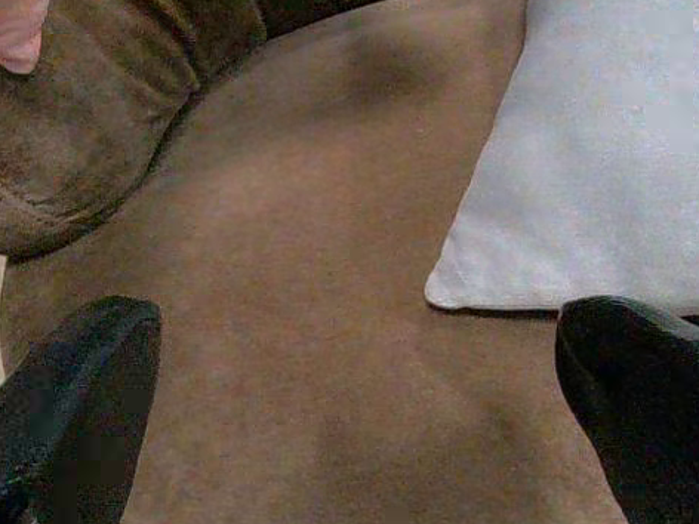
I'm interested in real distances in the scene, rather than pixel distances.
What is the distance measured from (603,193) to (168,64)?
345 mm

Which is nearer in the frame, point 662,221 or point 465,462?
point 662,221

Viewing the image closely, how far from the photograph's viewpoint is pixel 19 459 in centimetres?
5.8

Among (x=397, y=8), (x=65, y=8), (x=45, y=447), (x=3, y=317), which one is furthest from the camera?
(x=397, y=8)

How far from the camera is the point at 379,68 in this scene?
0.489m

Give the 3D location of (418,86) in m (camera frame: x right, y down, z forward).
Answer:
(0.052, -0.134, 0.465)

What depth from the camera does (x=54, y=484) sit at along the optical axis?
0.200ft

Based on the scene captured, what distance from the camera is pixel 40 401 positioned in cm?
6.5

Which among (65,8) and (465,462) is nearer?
(465,462)

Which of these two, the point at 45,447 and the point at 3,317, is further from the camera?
the point at 3,317

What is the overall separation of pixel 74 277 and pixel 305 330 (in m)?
0.190

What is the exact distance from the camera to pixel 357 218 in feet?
1.290

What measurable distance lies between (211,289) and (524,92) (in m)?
0.220

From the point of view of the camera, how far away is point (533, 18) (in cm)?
33.9

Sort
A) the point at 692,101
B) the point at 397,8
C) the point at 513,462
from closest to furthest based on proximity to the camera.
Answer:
the point at 692,101 < the point at 513,462 < the point at 397,8

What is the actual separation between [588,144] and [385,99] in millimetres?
224

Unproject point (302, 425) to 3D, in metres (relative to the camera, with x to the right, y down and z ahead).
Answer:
(-0.026, 0.089, 0.327)

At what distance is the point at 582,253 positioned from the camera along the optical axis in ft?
0.867

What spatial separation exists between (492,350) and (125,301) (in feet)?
0.856

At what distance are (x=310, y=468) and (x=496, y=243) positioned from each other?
0.151 meters

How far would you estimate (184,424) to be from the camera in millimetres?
346

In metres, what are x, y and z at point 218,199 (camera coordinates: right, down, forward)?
(-0.096, -0.046, 0.434)

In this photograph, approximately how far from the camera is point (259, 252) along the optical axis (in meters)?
0.395
